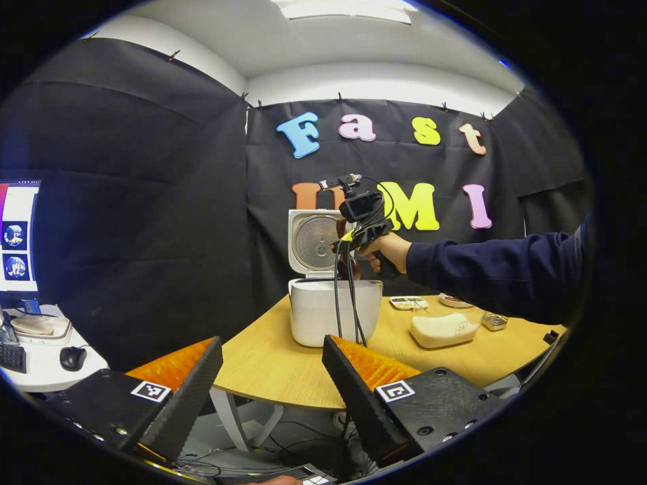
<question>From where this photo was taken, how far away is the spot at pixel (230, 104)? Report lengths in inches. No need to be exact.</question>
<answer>~38 in</answer>
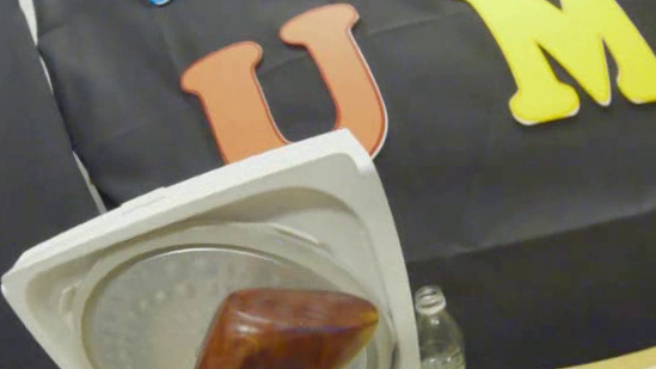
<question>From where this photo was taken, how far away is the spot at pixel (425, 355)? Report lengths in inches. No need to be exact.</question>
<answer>~15 in</answer>
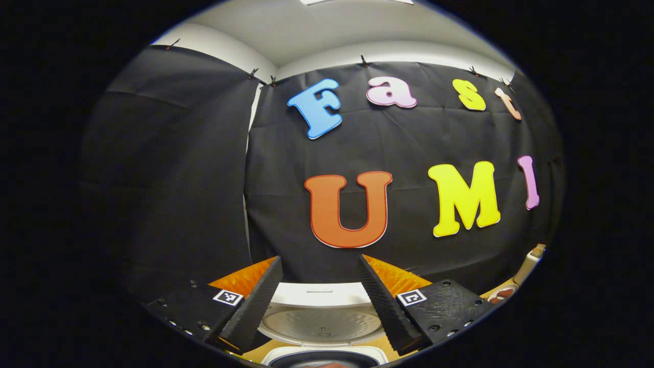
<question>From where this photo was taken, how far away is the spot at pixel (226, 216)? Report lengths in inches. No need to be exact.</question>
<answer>~21 in</answer>
